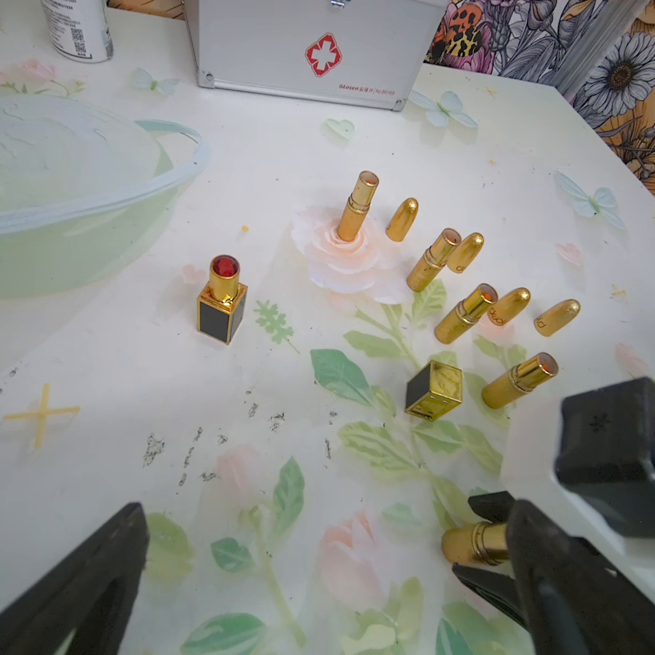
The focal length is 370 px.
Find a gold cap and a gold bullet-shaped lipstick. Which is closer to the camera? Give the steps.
Gold cap: pixel (403, 219), depth: about 34.0 cm
Gold bullet-shaped lipstick: pixel (469, 310), depth: about 27.6 cm
Comparison: 27.6 < 34.0
Closer: gold bullet-shaped lipstick
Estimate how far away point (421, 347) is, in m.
0.300
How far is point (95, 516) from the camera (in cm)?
18.5
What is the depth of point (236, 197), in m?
0.323
